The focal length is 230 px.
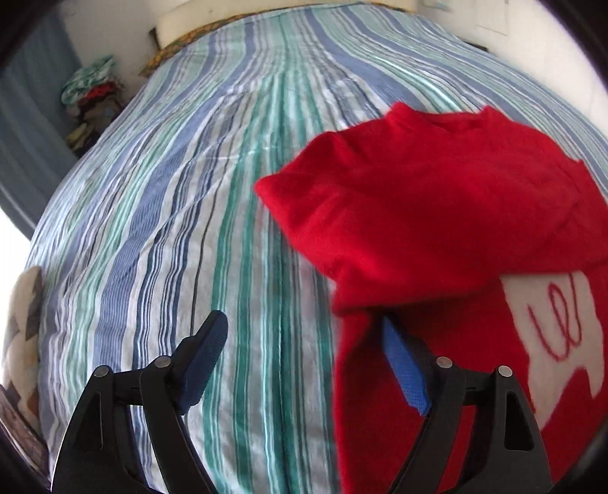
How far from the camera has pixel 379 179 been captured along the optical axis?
0.560 ft

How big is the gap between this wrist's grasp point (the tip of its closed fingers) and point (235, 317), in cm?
4.1

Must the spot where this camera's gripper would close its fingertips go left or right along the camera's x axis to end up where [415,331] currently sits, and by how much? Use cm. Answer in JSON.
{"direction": "right", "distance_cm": 6.1}

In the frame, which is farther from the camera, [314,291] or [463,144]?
[463,144]

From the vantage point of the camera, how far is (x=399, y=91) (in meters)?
0.268

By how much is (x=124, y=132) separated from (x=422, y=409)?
0.815 meters

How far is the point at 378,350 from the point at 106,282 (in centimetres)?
23.9

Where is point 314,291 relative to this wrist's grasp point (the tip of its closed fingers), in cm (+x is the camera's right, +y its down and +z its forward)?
(0.7, -1.2, 0.7)

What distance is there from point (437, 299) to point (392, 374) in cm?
4.8

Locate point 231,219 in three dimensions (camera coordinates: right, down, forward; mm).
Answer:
(-56, -27, 178)

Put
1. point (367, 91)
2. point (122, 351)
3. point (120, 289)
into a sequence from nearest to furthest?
point (122, 351)
point (120, 289)
point (367, 91)

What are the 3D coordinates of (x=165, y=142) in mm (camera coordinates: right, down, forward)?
(-227, -183, 304)

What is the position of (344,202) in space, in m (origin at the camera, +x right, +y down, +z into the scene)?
(0.026, -0.032, 0.142)

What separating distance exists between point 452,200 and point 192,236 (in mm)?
208

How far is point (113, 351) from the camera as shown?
0.419ft

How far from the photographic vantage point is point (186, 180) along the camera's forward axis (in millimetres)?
221

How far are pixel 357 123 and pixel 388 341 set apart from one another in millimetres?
230

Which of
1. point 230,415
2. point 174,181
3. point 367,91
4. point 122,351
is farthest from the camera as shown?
point 367,91

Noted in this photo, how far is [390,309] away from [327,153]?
0.141 m

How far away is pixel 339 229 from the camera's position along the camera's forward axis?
0.130m

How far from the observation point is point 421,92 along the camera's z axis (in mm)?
264

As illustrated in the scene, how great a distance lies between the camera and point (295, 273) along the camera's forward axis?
0.146 m

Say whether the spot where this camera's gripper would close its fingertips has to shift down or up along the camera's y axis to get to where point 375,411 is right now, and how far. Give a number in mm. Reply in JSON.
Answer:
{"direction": "down", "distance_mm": 43}

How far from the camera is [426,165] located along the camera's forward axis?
17.3 cm

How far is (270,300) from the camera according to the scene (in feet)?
0.452

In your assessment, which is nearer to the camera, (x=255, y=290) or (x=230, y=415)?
(x=230, y=415)

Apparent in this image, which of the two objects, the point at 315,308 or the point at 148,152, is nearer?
the point at 315,308
